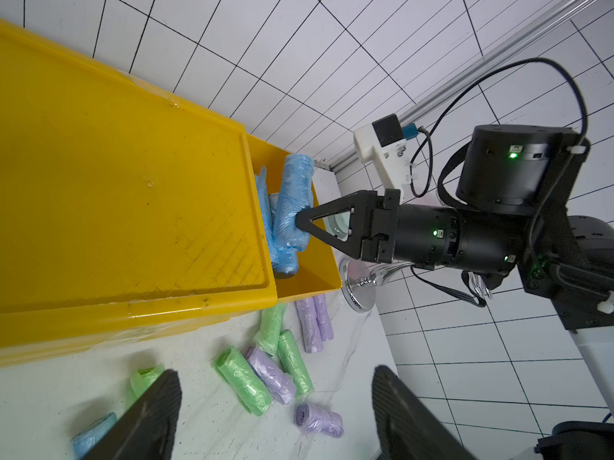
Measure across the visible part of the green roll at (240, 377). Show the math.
Actual span ~ 10.6 cm
Edge pixels: (222, 353), (265, 410)
Span in the image = sqrt((265 - 222)**2 + (410 - 353)**2) = 71 px
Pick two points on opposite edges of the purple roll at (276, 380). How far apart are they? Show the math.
Actual span ~ 11.1 cm
Edge pixels: (246, 350), (293, 397)
Span in the image = sqrt((293 - 246)**2 + (397 - 350)**2) = 66 px
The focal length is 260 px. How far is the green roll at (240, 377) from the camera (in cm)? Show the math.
Depth = focal length * actual span / span in the image = 260 * 10.6 / 71 = 38.8 cm
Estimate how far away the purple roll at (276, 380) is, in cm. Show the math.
Depth = focal length * actual span / span in the image = 260 * 11.1 / 66 = 43.7 cm
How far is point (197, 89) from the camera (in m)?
0.512
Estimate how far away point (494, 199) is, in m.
0.207
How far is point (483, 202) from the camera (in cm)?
21.3
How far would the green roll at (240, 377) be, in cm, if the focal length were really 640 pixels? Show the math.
Depth = focal length * actual span / span in the image = 640 * 10.6 / 71 = 95.5 cm
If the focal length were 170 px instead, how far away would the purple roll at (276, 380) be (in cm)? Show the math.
Depth = focal length * actual span / span in the image = 170 * 11.1 / 66 = 28.6 cm
